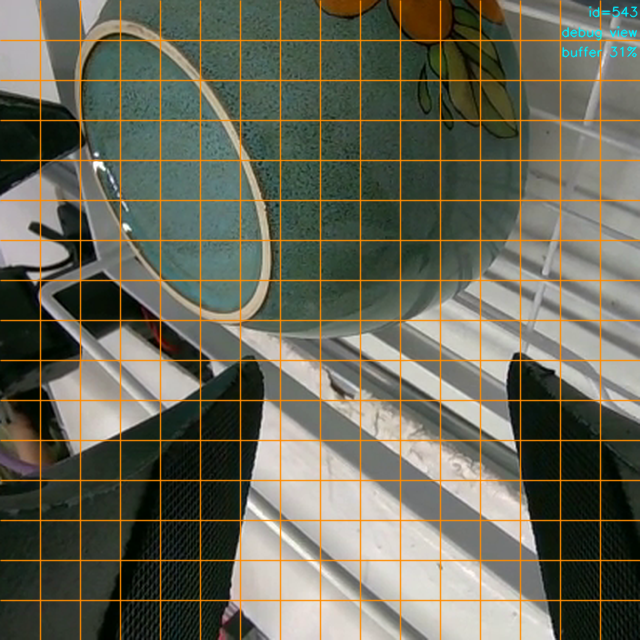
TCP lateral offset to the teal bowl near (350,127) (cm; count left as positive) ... 0.9
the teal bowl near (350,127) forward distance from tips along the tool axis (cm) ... 3.8
